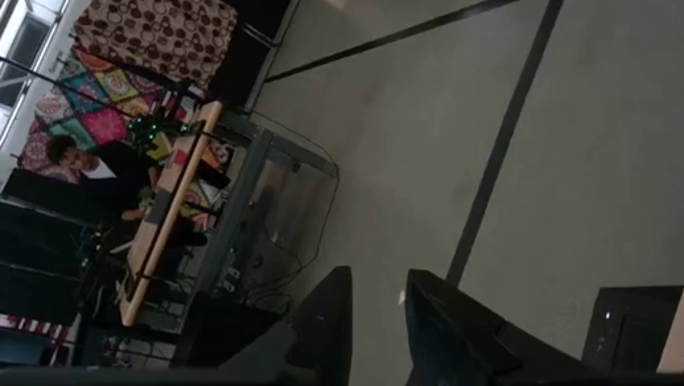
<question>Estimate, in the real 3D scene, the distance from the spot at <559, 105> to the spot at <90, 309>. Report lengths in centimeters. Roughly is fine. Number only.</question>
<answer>269</answer>
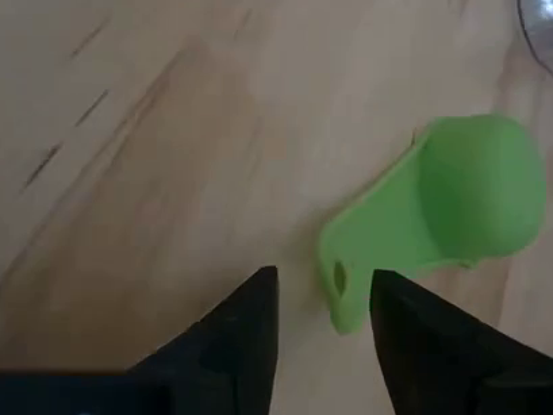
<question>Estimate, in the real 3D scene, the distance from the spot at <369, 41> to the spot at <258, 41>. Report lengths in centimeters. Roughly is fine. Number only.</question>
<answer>5</answer>
